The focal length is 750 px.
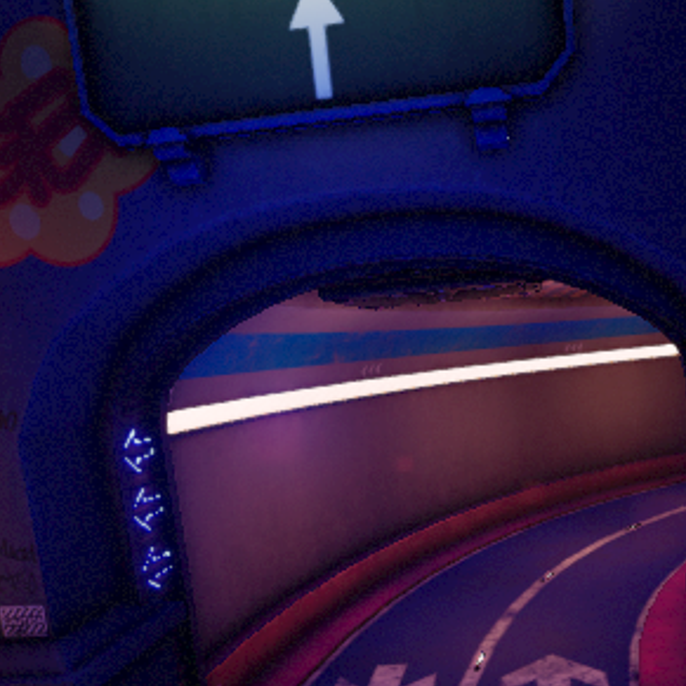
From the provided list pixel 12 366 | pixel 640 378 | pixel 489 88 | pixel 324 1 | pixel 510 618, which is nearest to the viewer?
pixel 489 88

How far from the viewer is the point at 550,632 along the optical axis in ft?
74.7

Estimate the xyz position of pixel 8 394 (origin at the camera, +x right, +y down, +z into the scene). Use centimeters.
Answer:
(-590, 109, 1477)

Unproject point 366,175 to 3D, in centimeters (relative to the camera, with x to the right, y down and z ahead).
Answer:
(50, -263, 1315)

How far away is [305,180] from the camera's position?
1340cm

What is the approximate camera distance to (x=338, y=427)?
30353mm

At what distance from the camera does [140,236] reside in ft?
46.3

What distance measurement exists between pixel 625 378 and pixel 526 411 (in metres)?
8.58

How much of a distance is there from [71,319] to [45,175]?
94.9 inches

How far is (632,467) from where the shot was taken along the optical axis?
4438 centimetres

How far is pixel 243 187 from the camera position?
44.8 ft

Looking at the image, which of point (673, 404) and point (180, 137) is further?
point (673, 404)

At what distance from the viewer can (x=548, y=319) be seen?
130ft

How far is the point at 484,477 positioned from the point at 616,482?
427 inches

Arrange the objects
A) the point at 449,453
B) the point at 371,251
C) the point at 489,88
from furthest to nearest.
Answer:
the point at 449,453, the point at 371,251, the point at 489,88

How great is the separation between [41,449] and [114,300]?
10.5 feet

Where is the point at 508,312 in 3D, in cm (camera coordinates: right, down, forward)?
(804, -132, 3607)

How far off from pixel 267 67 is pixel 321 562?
19.9 metres

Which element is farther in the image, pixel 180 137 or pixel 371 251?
pixel 371 251

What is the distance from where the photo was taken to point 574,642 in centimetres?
2172

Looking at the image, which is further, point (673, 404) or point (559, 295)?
point (673, 404)

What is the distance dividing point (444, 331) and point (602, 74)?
22777 mm

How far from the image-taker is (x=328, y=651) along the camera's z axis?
23527 millimetres
